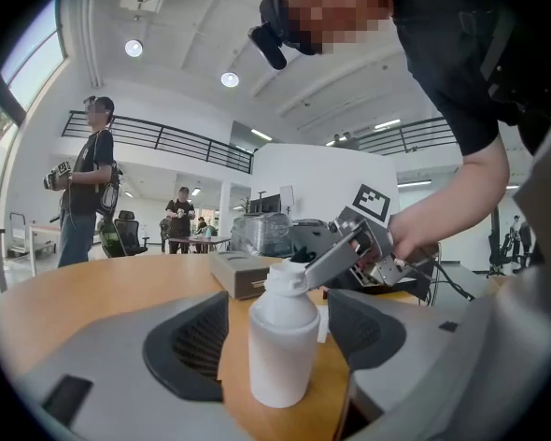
Input: Compute the depth of the surface at (331, 152) in camera coordinates. Answer in cm. No need to be exact.
Output: Somewhere near 347 centimetres.
Input: Which is the more faraway one, the surface at (184, 135) or the surface at (330, 130)?
Output: The surface at (330, 130), it's more distant.
Input: Estimate the distance from the camera to the surface at (184, 120). Answer in cm. No need to be exact.
Output: 454 centimetres.
Input: is the surface at (169, 164) more distant from the lens than the surface at (376, 159)
Return a boolean.
Output: true
Input: depth from camera for the surface at (332, 130)
Answer in cm. No need to be exact.
Output: The surface at (332, 130) sits about 810 centimetres away.
